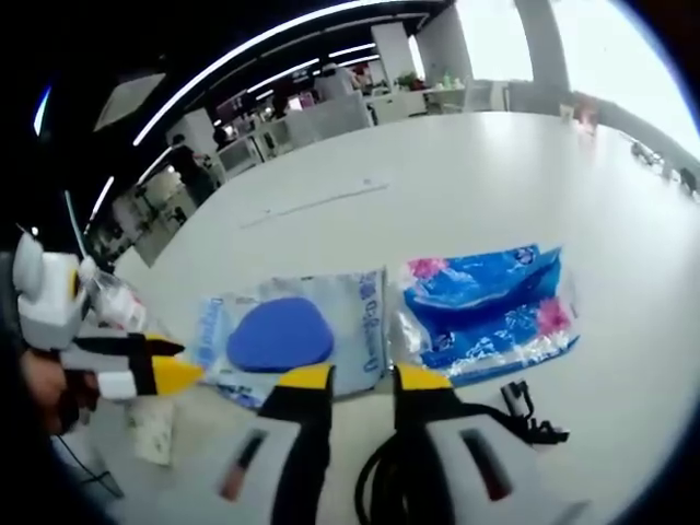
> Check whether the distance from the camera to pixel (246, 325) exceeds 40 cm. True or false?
False.
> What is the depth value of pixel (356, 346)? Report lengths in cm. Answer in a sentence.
The camera is separated from pixel (356, 346) by 16.6 cm.
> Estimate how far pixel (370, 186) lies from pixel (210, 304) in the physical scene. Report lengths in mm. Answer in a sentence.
The real-world distance between pixel (210, 304) and pixel (370, 186) is approximately 302 mm.
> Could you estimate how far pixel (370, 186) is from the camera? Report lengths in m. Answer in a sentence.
In this image, the depth of pixel (370, 186) is roughly 0.371 m.
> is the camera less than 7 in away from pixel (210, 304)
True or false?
False.
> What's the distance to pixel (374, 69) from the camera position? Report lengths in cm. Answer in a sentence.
The range from the camera to pixel (374, 69) is 382.3 cm.
